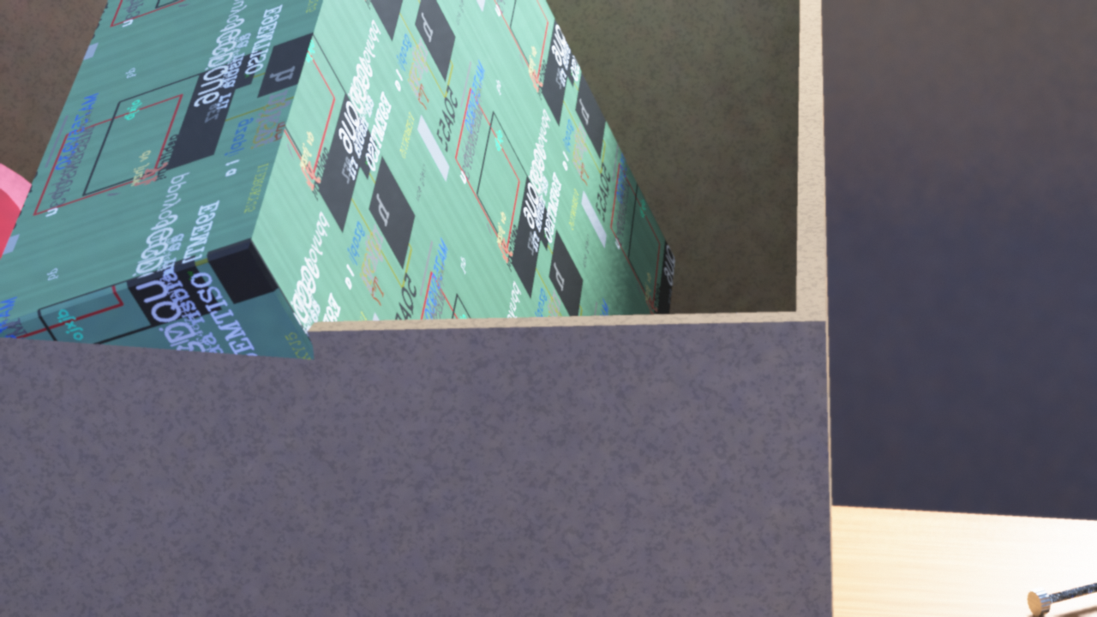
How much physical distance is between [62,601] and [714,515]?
12.2 centimetres

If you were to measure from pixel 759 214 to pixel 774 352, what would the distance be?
30.2 cm

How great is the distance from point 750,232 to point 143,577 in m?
0.31

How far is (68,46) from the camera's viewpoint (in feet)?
2.72

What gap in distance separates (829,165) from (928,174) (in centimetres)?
3.8

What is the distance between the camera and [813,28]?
2.390 feet

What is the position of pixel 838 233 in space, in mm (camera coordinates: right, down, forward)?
(110, -29, 1145)

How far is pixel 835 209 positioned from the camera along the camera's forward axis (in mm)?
1142

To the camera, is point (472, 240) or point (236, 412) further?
point (472, 240)

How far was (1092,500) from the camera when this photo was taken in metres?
1.15

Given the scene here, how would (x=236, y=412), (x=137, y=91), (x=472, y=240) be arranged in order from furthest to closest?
(x=472, y=240), (x=137, y=91), (x=236, y=412)

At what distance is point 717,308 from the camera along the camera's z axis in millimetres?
838

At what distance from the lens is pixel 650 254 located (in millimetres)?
752

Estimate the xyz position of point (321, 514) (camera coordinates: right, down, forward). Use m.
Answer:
(-0.041, 0.037, 0.546)

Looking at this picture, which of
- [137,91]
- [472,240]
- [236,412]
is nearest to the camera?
[236,412]

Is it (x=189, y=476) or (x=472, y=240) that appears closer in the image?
(x=189, y=476)

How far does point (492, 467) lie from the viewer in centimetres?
54.0

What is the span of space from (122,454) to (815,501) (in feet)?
0.41

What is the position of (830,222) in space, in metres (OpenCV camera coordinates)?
(0.107, -0.033, 1.144)

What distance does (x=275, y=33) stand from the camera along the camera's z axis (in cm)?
58.7

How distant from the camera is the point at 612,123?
823 millimetres

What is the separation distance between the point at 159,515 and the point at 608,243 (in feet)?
0.66
